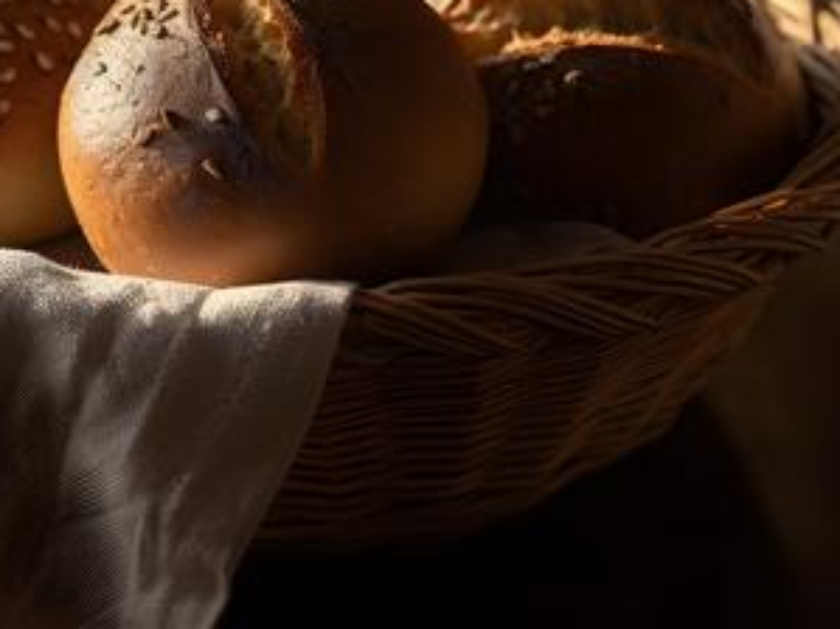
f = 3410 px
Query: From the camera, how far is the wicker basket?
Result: ~0.777 meters.
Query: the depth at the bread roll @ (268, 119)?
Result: ~0.805 meters.
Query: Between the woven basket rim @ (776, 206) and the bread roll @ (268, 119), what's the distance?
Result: ~0.124 meters.
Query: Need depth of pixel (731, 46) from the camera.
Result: ~0.869 meters.
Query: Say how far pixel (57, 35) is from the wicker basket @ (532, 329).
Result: ~0.167 meters.
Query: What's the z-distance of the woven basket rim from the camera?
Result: ~0.815 meters.
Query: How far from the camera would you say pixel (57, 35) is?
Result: ~0.878 meters.
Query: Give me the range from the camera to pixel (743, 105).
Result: ~0.858 meters.
